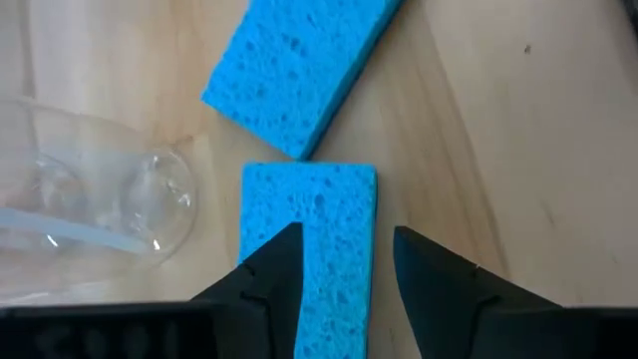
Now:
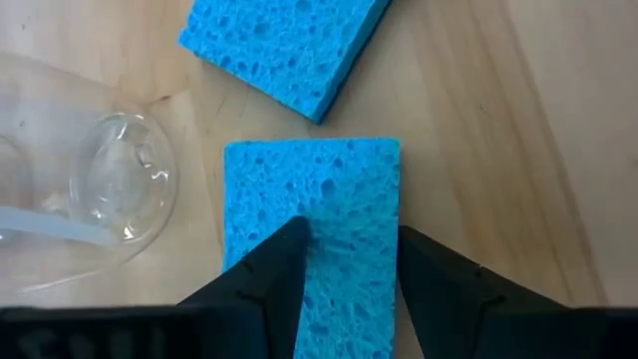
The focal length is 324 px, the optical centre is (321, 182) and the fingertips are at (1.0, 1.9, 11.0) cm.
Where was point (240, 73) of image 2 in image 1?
[246, 125]
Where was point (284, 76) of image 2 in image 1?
[278, 128]
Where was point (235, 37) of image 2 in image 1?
[243, 97]
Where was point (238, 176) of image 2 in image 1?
[252, 189]
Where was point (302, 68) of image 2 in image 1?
[291, 122]
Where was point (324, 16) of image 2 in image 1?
[308, 85]
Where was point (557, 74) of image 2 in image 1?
[484, 124]
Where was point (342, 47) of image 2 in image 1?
[320, 108]
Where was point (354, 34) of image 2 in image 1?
[329, 99]
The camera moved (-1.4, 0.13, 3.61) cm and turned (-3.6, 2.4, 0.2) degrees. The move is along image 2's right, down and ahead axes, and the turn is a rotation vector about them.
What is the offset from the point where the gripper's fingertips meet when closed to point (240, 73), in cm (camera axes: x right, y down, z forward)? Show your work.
Match in image 1: (246, 125)
Lens distortion: small
With the camera's turn undone = (246, 125) rotated by (3.6, -2.4, -0.2) degrees = (230, 103)
Disparity in y = 103 - 73 = 30 px
Pixels from centre = 103 - 182 = -79 px
Depth = (focal length * move down - pixels from centre * move ahead) / disparity = (324 * 0.13 - (-79) * 3.61) / 30 = (42.12 - (-285.19)) / 30 = 327.31 / 30 = 10.9 cm
Right of the camera = (x - centre x) * depth / focal length = (240 - 321) * 10.9 / 324 = -2.7 cm
Down from the camera = (y - centre y) * depth / focal length = (73 - 182) * 10.9 / 324 = -3.7 cm
Offset = (right, down, depth) - fingertips = (-2.7, -3.7, 10.9) - (1.0, 1.9, 11.0) = (-3.7, -5.6, -0.1) cm
Between the fingers? no
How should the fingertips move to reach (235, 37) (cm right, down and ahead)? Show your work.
Match in image 1: (243, 97)
Lens distortion: small
With the camera's turn undone = (243, 97) rotated by (3.6, -2.4, -0.2) degrees = (227, 74)
Disparity in y = 74 - 37 = 37 px
Pixels from centre = 74 - 182 = -108 px
Depth = (focal length * move down - pixels from centre * move ahead) / disparity = (324 * 0.13 - (-108) * 3.61) / 37 = (42.12 - (-389.88)) / 37 = 432 / 37 = 11.7 cm
Right of the camera = (x - centre x) * depth / focal length = (235 - 321) * 11.7 / 324 = -3.1 cm
Down from the camera = (y - centre y) * depth / focal length = (37 - 182) * 11.7 / 324 = -5.2 cm
Offset = (right, down, depth) - fingertips = (-3.1, -5.2, 11.7) - (1.0, 1.9, 11.0) = (-4.1, -7.1, 0.7) cm
Between the fingers? no
